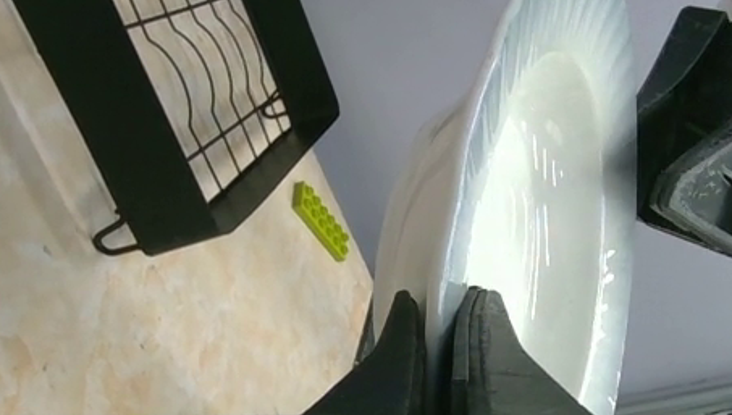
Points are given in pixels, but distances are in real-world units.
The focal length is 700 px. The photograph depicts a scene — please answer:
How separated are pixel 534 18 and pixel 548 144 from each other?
0.054m

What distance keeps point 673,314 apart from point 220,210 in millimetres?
624

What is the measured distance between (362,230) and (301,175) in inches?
6.95

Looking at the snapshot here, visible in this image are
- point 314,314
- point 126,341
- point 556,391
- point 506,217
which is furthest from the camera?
point 314,314

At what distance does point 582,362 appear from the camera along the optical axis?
0.228 m

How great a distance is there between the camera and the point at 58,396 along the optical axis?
36.1 cm

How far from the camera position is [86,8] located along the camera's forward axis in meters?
0.358

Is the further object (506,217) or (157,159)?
(157,159)

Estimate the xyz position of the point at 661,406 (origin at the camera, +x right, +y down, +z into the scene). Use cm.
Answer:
(37.9, 25.5, 85.2)

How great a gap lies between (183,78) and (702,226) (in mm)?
379

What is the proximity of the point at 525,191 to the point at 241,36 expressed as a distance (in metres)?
0.450

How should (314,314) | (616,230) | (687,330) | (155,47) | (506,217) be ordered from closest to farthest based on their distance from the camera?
(506,217) → (616,230) → (155,47) → (314,314) → (687,330)

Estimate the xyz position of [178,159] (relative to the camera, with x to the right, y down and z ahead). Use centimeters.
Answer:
(-9.6, -2.5, 37.9)

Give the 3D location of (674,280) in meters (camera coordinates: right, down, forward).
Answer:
(0.377, 0.089, 0.814)

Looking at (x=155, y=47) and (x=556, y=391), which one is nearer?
(x=556, y=391)

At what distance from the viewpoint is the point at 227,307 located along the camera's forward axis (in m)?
0.524

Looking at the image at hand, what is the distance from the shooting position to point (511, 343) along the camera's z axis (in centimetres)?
10.7

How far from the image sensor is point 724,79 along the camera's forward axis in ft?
0.943

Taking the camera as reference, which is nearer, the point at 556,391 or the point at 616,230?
the point at 556,391

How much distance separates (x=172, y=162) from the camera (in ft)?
1.247

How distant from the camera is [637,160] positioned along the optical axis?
0.261 metres

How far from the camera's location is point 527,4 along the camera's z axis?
156 millimetres

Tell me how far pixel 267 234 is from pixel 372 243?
0.881 feet
